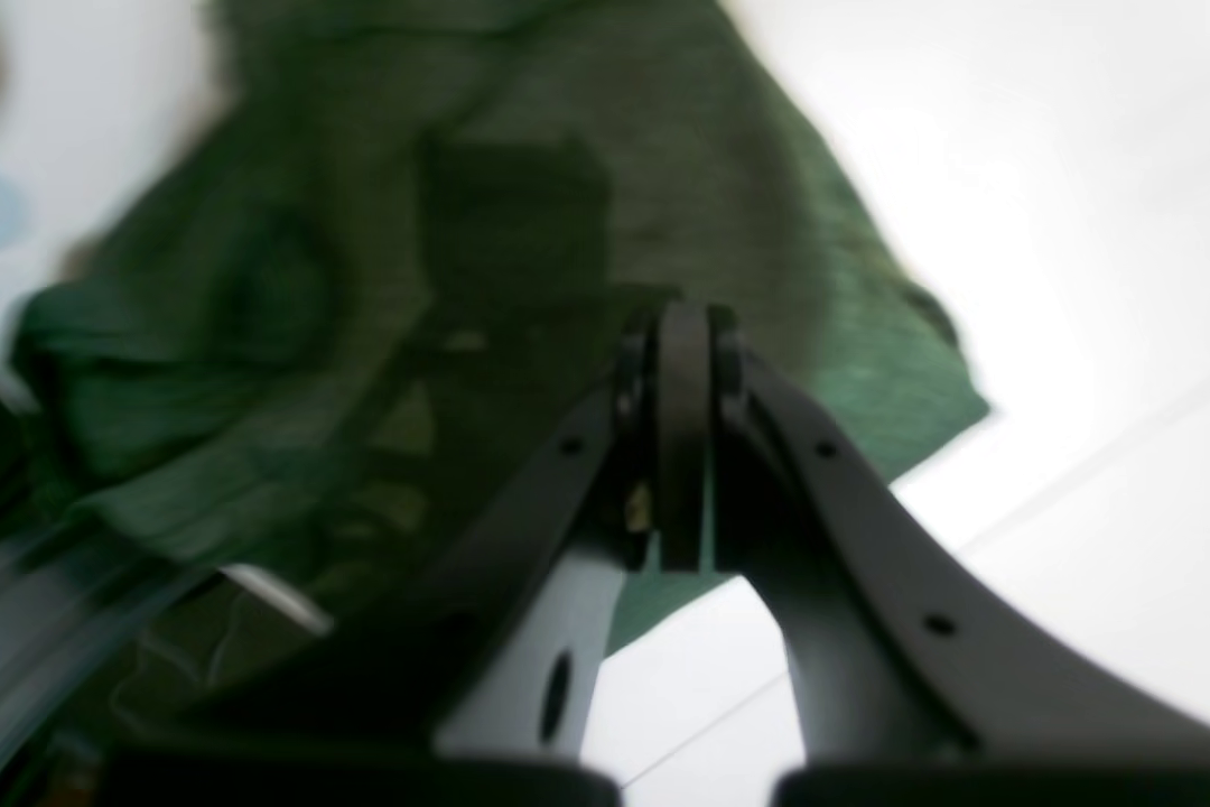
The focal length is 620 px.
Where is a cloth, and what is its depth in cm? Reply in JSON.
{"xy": [491, 172], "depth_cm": 16.7}
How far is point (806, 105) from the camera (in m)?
0.172
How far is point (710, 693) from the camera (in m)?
0.249
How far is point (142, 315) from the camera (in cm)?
17.0
